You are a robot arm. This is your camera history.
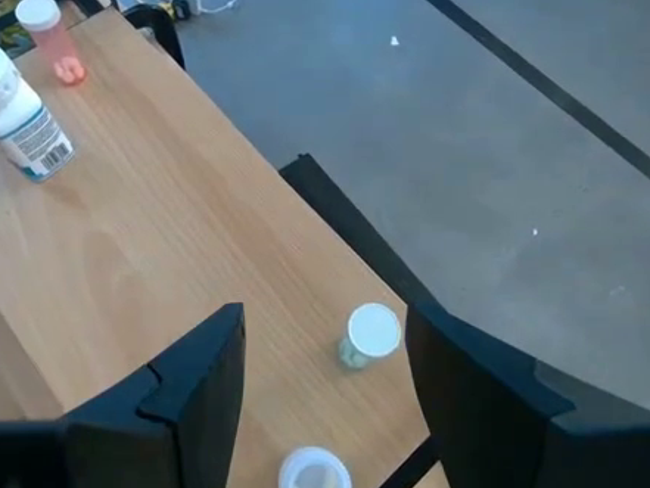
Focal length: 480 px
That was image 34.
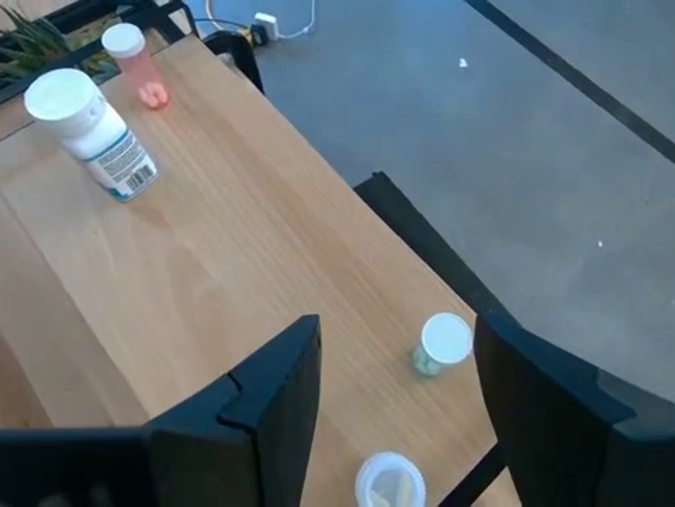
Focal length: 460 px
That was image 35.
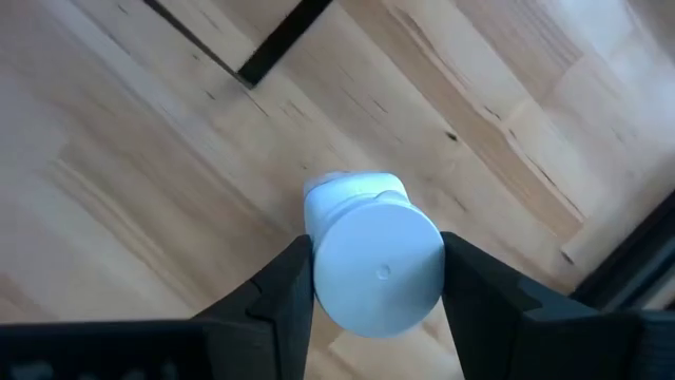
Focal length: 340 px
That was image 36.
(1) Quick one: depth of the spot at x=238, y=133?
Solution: From the lens, the spot at x=238, y=133 is about 0.175 meters away.
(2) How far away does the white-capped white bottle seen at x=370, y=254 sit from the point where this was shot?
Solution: The z-distance from the camera to the white-capped white bottle seen at x=370, y=254 is 0.093 meters.
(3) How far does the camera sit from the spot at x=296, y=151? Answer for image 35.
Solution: From the lens, the spot at x=296, y=151 is about 0.358 meters away.
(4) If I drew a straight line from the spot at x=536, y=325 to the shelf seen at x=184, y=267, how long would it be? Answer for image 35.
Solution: distance from the spot at x=536, y=325 to the shelf seen at x=184, y=267 is roughly 1.221 meters
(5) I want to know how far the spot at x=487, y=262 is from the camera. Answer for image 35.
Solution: Relative to the camera, the spot at x=487, y=262 sits at a depth of 1.389 meters.
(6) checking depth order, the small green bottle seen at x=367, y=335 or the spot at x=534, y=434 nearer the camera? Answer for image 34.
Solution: The small green bottle seen at x=367, y=335 and the spot at x=534, y=434 differ in depth, and the closer of them is the spot at x=534, y=434.
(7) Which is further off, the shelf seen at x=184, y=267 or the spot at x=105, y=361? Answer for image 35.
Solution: Measured from the camera, the farther of the shelf seen at x=184, y=267 and the spot at x=105, y=361 is the spot at x=105, y=361.
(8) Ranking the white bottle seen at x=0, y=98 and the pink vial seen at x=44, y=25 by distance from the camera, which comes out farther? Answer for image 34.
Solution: For the white bottle seen at x=0, y=98 versus the pink vial seen at x=44, y=25, the deeper object is the pink vial.
